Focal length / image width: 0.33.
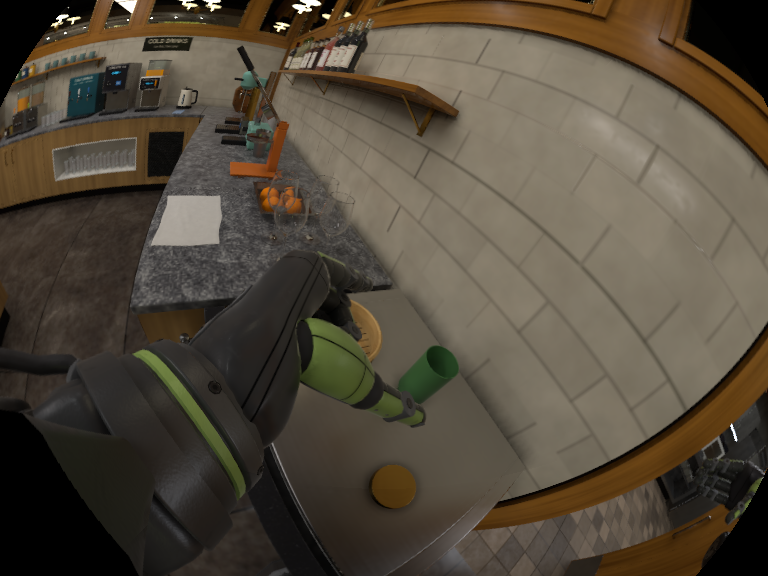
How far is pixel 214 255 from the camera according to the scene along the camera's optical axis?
55.3cm

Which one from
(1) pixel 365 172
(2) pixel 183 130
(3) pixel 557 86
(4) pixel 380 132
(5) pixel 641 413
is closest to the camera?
(5) pixel 641 413

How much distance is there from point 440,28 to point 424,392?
106.5cm

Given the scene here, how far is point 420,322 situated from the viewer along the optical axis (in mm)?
668

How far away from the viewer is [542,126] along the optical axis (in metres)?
0.39

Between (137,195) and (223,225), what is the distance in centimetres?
242.7

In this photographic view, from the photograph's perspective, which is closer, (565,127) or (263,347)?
(263,347)

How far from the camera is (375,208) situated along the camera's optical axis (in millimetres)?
863

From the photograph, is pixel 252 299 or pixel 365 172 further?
pixel 365 172

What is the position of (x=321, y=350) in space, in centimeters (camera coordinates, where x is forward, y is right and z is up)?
(9.4, -2.4, -2.4)

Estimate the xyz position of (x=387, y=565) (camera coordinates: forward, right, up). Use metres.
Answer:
(0.217, 0.005, -0.412)

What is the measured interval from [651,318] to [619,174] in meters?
0.27

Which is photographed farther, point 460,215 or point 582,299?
point 460,215

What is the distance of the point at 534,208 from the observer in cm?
44.7

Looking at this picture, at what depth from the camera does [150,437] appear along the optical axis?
0.03m

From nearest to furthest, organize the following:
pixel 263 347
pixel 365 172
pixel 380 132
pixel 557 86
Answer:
pixel 263 347 → pixel 557 86 → pixel 380 132 → pixel 365 172

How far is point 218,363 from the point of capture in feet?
0.21

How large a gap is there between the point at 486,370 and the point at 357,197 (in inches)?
29.78

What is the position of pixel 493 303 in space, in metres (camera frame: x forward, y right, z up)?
(0.547, 0.250, -0.035)

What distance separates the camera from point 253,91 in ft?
4.74

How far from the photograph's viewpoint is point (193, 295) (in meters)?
0.45

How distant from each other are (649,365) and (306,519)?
2.036 ft

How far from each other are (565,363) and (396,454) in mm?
373
